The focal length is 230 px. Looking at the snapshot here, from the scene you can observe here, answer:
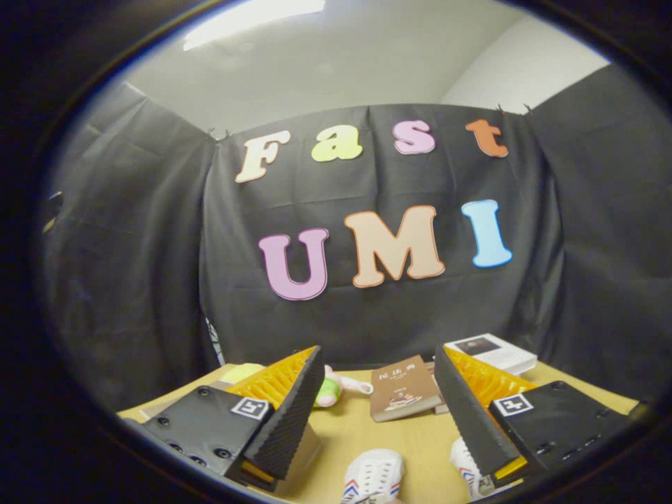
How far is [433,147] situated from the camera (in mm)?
883

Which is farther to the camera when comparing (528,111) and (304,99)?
(304,99)

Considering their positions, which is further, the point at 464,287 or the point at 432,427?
the point at 464,287

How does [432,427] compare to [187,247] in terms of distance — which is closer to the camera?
[432,427]

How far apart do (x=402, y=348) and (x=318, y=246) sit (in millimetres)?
587

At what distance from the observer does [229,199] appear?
1.064 metres

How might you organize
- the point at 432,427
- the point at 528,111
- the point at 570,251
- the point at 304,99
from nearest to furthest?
the point at 432,427 → the point at 570,251 → the point at 528,111 → the point at 304,99

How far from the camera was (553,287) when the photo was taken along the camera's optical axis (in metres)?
0.648

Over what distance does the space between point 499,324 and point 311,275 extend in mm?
804

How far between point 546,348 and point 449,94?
2960 mm

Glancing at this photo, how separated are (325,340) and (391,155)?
3.119 feet

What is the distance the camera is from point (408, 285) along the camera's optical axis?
844 mm

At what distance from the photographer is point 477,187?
824 mm

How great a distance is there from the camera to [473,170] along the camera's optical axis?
0.831 meters

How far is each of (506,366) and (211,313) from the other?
117.1 cm

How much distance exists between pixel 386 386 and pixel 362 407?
96 mm

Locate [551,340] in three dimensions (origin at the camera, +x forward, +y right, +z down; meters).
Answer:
(0.590, 0.909, 0.449)

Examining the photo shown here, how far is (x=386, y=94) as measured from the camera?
1.967 m

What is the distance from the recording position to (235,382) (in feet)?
1.682

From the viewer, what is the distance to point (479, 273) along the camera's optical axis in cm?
77.7

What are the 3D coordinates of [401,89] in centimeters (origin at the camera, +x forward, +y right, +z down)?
(187.9, 58.5, -212.5)

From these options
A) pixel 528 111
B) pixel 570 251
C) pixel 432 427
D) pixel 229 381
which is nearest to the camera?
pixel 432 427

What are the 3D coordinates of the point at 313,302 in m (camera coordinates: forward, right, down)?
(0.907, -0.097, 0.232)
